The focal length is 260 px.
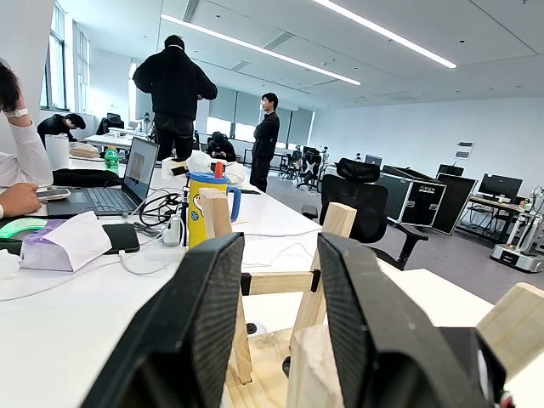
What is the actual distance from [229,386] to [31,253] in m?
0.459

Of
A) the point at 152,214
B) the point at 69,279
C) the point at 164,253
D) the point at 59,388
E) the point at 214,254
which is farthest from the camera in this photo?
the point at 152,214

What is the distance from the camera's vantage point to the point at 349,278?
0.220ft

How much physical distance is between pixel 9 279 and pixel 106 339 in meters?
0.252

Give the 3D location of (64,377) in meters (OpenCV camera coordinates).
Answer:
(-0.251, 0.182, 0.299)

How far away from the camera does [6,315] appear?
1.214 ft

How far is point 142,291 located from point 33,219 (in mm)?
391

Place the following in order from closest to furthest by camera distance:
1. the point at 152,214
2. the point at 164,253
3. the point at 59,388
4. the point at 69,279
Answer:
the point at 59,388, the point at 69,279, the point at 164,253, the point at 152,214

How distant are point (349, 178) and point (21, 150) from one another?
1.717 meters

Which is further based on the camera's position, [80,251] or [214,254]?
[80,251]

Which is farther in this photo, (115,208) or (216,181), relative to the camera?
(115,208)

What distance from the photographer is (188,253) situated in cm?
7.6

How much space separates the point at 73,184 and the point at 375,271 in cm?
131.7

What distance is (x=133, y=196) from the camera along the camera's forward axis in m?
0.974

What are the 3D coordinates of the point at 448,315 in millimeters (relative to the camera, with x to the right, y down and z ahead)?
(376, 204, 568)

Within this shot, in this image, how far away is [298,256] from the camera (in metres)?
0.750

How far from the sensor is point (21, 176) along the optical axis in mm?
929

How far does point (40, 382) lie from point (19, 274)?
11.09 inches

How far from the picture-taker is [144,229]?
737 mm

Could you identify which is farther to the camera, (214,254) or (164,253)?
(164,253)

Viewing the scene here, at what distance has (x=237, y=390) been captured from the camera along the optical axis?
29.0cm

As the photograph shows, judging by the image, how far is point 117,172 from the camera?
1.293m

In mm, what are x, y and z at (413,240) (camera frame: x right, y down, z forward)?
(742, 94, 1409)
